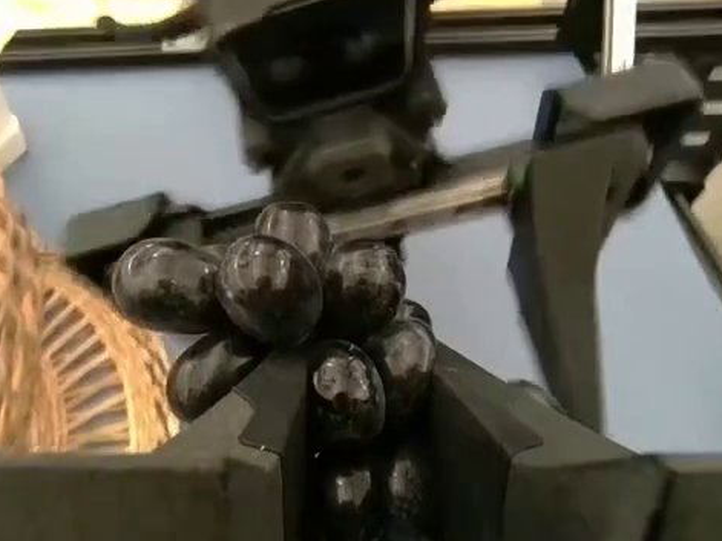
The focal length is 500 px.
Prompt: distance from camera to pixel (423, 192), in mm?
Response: 157 millimetres

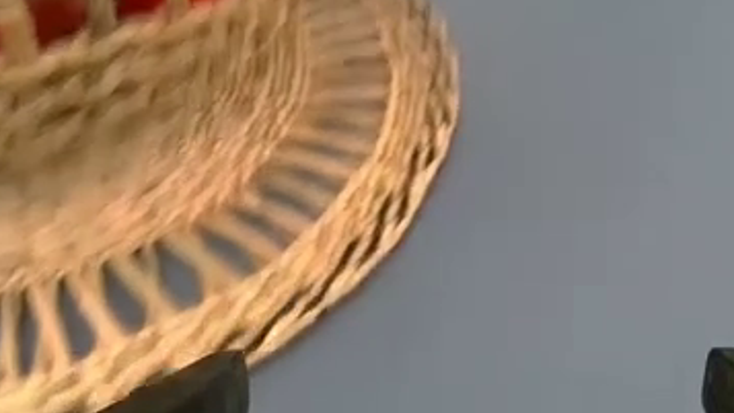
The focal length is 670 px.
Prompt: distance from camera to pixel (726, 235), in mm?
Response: 253 millimetres

